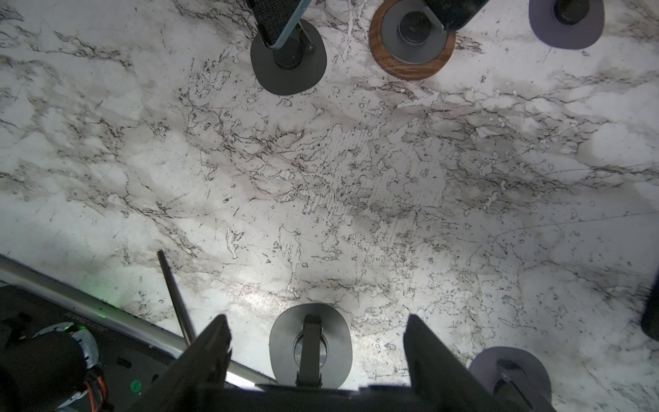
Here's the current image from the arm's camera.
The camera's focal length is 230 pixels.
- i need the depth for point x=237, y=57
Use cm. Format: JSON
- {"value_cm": 27.1}
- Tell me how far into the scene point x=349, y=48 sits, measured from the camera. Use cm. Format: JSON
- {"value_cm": 26.8}
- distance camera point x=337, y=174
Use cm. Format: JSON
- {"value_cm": 25.5}
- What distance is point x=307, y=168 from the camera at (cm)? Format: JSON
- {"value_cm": 25.7}
